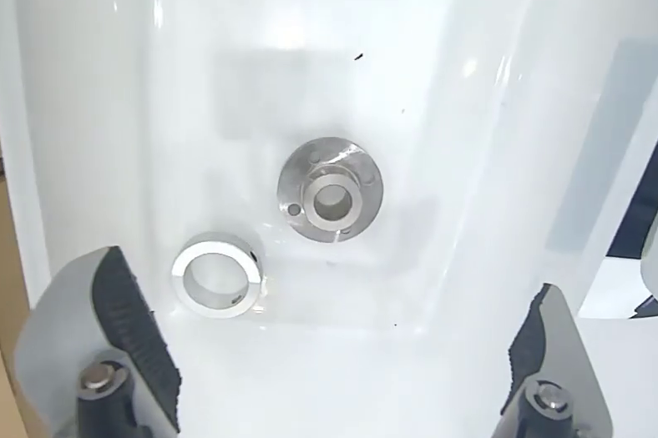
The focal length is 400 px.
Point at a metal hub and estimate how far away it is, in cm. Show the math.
Position in the image: (328, 183)
Endpoints: (277, 189), (382, 189)
Span in the image = 382 - 277 = 105 px
True span: about 5.5 cm
Depth = focal length * true span / span in the image = 400 * 5.5 / 105 = 21.0 cm
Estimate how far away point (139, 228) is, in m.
0.218
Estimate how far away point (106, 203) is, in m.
0.210
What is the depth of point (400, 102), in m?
0.201
